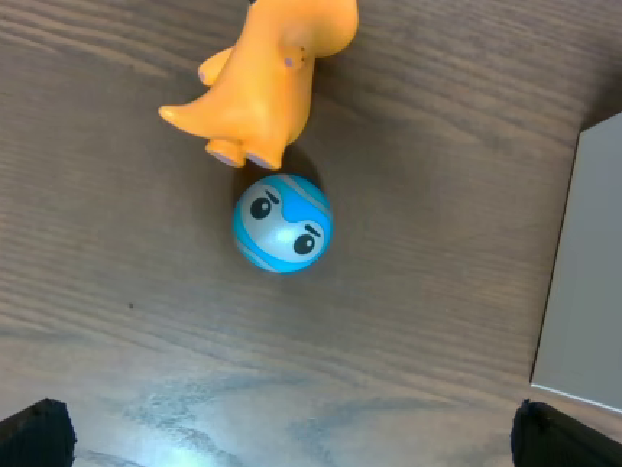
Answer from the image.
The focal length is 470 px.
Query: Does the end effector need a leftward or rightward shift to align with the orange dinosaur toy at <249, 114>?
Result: left
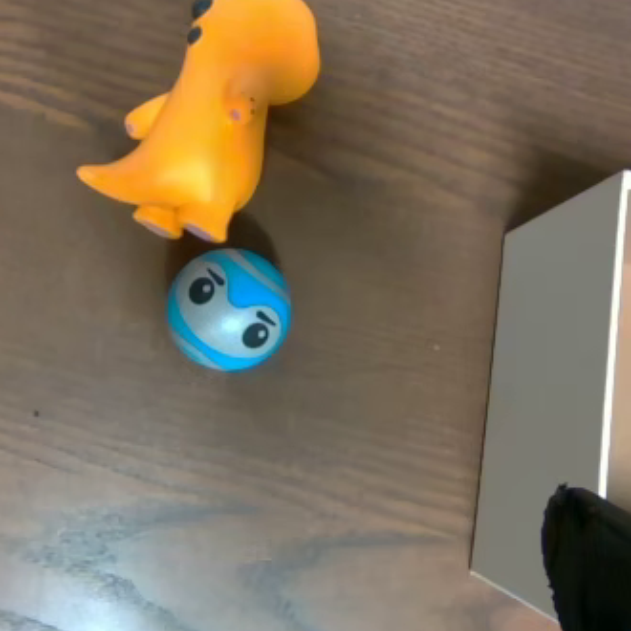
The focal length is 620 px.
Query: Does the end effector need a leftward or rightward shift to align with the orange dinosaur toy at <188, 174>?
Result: left
